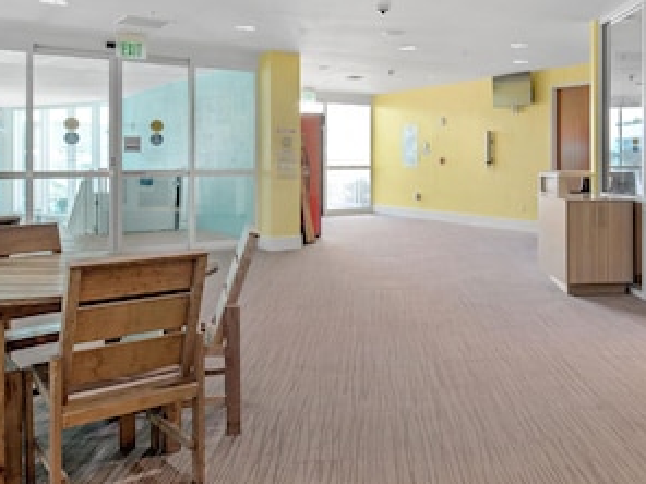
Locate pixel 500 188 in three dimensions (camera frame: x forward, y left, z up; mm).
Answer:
(11676, -3256, 966)

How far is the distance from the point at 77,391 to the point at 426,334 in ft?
9.30

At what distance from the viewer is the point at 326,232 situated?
39.7 ft

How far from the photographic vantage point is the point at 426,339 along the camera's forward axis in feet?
15.8

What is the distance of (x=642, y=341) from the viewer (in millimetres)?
4456

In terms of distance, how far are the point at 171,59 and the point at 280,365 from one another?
237 inches

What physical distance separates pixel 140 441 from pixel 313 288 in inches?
142

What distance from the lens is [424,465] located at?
9.39ft

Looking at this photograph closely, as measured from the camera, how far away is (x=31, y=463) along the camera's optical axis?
3058mm

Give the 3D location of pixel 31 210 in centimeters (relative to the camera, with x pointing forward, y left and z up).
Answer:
(897, 343, 45)

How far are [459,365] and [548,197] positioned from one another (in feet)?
9.74

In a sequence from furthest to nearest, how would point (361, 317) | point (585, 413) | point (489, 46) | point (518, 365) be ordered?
1. point (489, 46)
2. point (361, 317)
3. point (518, 365)
4. point (585, 413)

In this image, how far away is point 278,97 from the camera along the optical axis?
938 cm

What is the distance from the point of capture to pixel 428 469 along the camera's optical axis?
2.82 metres

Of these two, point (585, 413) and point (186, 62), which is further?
point (186, 62)

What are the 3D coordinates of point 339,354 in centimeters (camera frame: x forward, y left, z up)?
(456, -14, -73)

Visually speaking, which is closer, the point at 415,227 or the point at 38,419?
the point at 38,419

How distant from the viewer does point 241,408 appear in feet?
11.7

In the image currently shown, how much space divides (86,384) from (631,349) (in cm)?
333

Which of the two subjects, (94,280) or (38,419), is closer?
(94,280)

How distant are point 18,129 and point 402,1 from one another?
5.19 meters

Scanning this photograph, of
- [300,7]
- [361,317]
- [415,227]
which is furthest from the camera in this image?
[415,227]

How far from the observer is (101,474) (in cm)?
305
